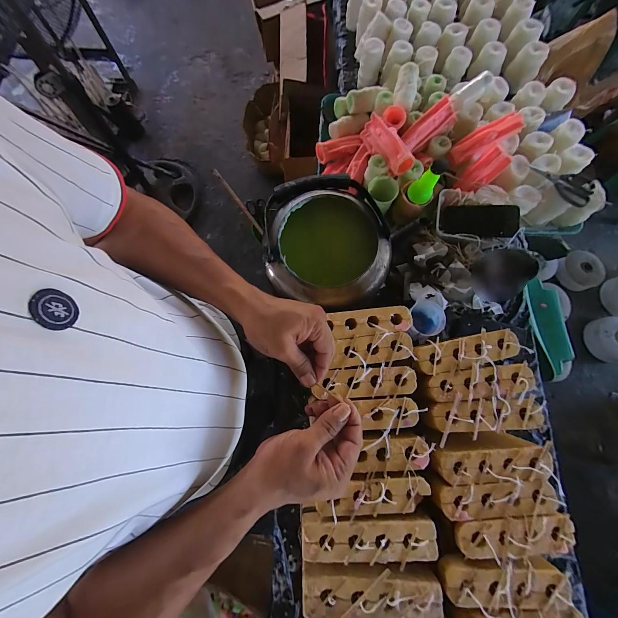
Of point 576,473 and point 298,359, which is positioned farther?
point 576,473

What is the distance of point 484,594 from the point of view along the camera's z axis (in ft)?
1.218

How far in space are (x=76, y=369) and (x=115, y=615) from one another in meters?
0.259

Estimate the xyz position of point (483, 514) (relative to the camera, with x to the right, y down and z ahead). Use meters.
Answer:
(0.241, 0.285, 0.394)

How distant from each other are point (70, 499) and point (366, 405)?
34.5 cm

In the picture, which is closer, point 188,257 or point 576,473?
point 188,257

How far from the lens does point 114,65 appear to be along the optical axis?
1478 mm

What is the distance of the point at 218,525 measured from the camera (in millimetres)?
272

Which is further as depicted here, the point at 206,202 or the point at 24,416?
the point at 206,202

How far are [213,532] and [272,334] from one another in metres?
0.196

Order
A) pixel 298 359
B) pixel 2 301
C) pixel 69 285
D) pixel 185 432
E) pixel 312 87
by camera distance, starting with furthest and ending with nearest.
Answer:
pixel 312 87
pixel 298 359
pixel 185 432
pixel 69 285
pixel 2 301

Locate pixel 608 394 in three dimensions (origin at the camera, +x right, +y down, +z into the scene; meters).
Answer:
(1.377, 0.392, 1.310)

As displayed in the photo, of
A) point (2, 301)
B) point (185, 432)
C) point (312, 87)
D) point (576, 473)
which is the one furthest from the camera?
point (576, 473)

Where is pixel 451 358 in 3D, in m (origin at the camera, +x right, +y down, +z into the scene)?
(0.226, 0.079, 0.449)

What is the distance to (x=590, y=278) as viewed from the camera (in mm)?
1384

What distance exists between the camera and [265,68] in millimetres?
1590

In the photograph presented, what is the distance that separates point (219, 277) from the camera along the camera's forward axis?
0.330 meters

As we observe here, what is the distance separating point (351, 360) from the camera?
44.5 centimetres

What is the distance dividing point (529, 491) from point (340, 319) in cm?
35.9

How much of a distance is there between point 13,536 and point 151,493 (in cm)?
9.0

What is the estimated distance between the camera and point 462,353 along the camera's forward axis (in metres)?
0.446

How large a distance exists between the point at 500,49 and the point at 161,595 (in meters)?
1.302

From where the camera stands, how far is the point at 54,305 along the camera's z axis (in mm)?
173
